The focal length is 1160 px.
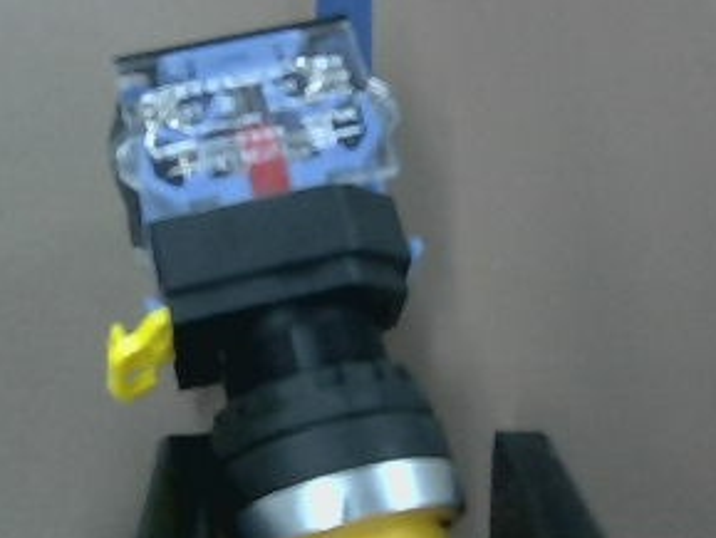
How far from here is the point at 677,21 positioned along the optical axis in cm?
19.8

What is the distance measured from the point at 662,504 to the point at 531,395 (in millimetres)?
24

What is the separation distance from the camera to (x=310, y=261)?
142 mm

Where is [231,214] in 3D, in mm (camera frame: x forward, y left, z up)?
(143, 16, 7)

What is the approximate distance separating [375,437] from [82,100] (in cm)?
7.9

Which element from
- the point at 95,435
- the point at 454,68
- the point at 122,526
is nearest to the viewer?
the point at 122,526

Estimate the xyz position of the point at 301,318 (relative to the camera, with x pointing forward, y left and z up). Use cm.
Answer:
(14.2, 0.7, -0.6)

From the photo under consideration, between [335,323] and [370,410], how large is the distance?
0.01 meters

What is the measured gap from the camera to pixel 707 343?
17.9cm

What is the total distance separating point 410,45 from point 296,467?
8.3 centimetres

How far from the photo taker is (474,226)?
0.18 metres

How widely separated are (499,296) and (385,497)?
0.05 m

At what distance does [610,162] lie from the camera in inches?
7.37

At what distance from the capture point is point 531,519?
0.14 metres

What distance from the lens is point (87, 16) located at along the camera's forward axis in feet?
0.61

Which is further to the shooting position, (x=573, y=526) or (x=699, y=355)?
(x=699, y=355)

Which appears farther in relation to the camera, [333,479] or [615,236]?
[615,236]

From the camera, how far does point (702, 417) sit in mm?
175

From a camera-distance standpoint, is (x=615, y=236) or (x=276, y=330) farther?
(x=615, y=236)

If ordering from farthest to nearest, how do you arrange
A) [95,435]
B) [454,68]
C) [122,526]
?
[454,68] → [95,435] → [122,526]

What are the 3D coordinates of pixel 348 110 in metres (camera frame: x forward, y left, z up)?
(0.151, 0.001, 0.021)

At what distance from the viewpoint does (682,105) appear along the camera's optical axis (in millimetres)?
192

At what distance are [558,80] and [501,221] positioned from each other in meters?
0.03
